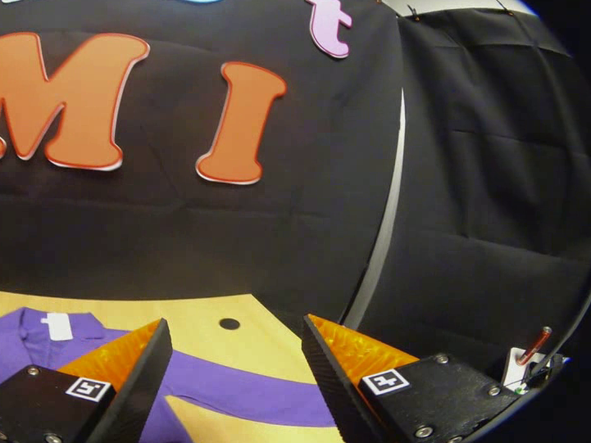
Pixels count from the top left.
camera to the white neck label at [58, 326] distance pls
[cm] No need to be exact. 34
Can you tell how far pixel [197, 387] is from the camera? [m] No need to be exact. 0.35
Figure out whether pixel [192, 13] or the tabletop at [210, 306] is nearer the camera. pixel [192, 13]
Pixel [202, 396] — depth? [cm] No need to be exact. 34
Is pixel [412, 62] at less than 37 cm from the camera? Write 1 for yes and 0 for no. 0
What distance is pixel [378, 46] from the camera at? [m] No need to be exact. 0.66
